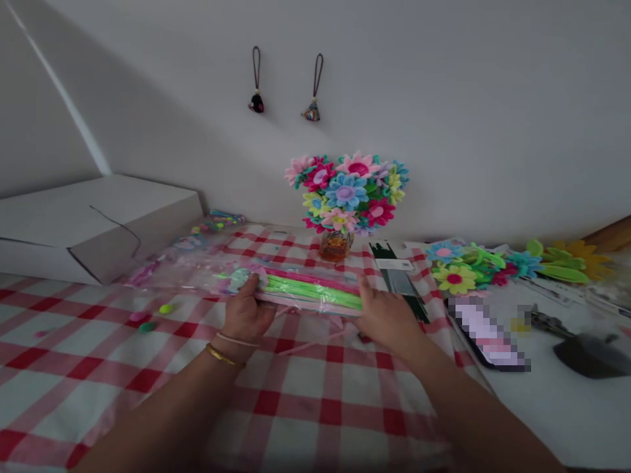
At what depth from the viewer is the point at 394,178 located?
0.391m

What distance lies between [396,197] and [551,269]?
614 mm

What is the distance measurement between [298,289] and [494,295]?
0.531m

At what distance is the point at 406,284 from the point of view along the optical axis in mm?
518

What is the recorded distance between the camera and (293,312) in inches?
16.07

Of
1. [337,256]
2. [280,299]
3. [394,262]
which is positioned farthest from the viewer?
[394,262]

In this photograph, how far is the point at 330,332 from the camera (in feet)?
1.230

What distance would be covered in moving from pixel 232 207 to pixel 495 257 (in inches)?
29.44

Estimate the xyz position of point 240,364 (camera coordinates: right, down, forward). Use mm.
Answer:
(-94, 213, 260)

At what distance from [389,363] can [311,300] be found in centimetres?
19.6

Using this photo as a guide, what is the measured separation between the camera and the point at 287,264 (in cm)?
54.1

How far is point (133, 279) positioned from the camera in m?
0.382

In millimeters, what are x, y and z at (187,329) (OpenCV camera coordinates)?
(-215, 208, 353)

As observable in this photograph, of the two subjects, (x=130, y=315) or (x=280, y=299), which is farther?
(x=130, y=315)

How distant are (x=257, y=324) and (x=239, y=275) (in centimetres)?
10.8

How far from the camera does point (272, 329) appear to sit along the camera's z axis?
0.372 metres

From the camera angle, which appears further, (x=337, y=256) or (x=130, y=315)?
(x=337, y=256)

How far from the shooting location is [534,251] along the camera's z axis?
2.056 feet

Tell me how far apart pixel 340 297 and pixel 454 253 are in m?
0.321

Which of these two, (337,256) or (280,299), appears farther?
(337,256)

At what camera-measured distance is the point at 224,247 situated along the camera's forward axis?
1.848 feet

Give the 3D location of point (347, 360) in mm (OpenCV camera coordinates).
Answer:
(53, 268, 331)

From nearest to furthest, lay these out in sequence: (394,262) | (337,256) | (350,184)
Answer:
(350,184)
(337,256)
(394,262)
